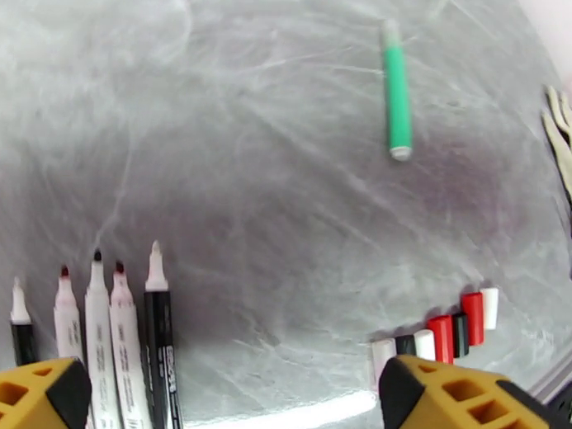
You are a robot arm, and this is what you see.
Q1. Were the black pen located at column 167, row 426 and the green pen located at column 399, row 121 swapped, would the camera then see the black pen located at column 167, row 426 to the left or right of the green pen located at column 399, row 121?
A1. right

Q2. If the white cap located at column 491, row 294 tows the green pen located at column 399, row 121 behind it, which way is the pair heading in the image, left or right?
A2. right

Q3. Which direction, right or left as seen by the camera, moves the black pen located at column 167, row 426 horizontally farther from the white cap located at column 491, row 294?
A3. left

